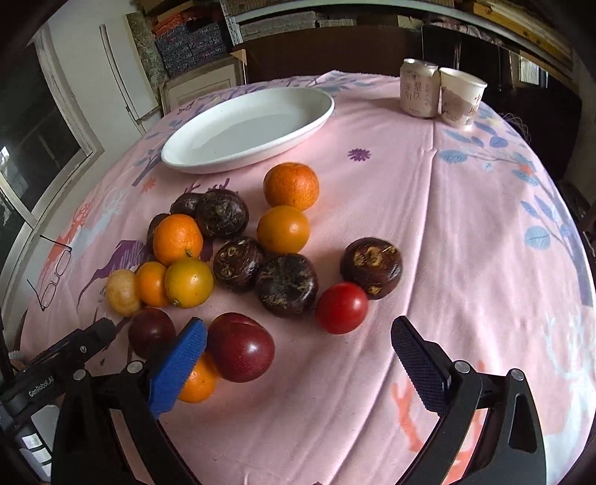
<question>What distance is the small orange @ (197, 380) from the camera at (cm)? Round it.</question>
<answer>11cm from the camera.</answer>
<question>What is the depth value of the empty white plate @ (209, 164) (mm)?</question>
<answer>Estimated at 207mm.</answer>
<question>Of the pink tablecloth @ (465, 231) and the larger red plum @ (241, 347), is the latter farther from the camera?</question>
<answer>no</answer>
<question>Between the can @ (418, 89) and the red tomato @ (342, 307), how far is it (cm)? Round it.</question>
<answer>I get 32cm.</answer>
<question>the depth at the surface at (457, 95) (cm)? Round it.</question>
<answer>Depth: 20cm.</answer>
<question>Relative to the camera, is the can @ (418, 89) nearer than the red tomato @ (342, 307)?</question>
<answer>no</answer>
